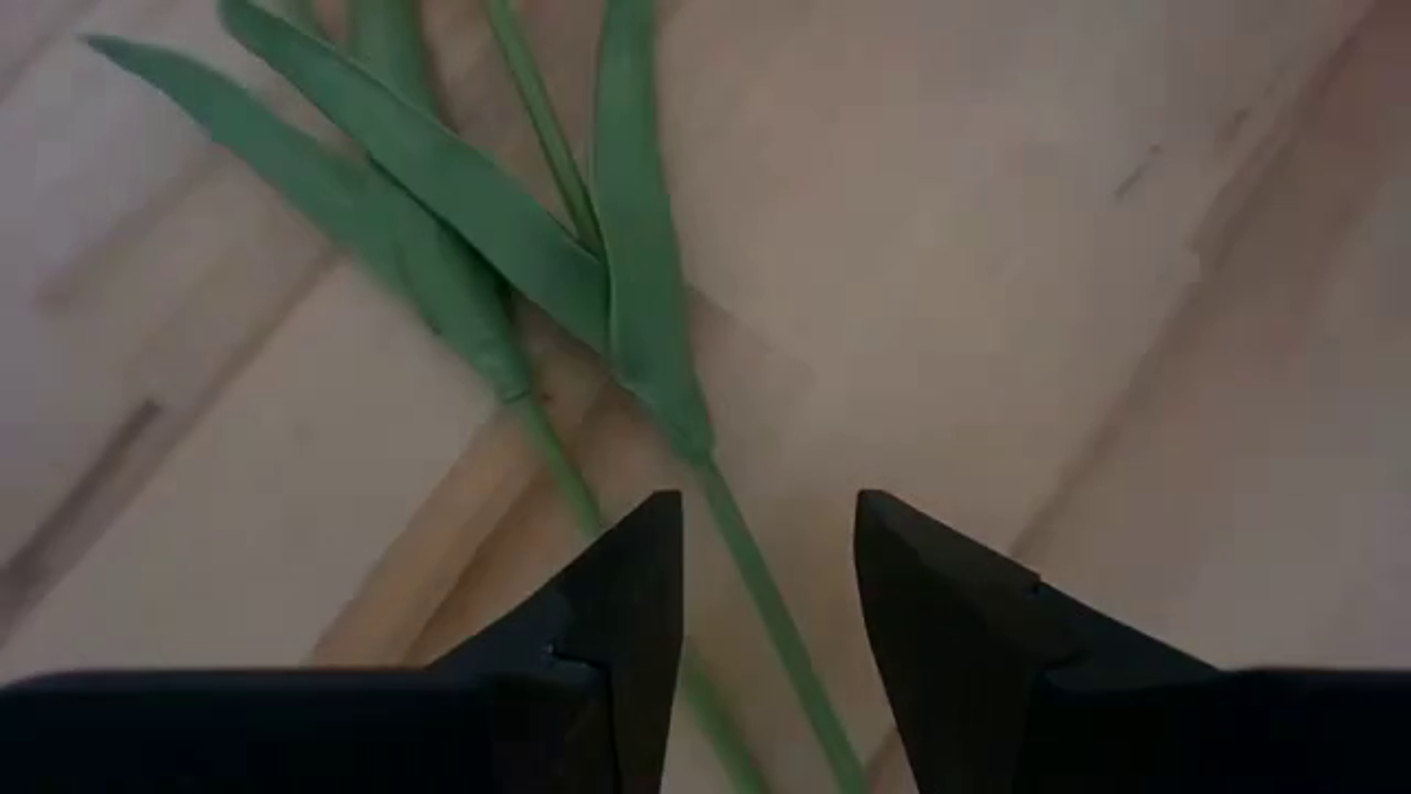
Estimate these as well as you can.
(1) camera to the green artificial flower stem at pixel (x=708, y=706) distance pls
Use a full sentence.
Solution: Seen from the camera, the green artificial flower stem at pixel (x=708, y=706) lies at a depth of 5.1 in.
